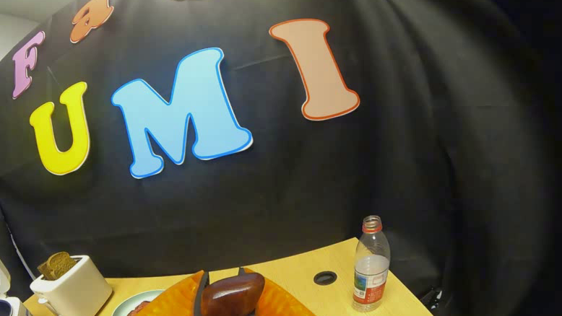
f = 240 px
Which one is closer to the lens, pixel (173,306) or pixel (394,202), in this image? pixel (173,306)
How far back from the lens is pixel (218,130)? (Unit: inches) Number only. 20.9
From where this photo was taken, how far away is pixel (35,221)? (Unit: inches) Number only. 19.2
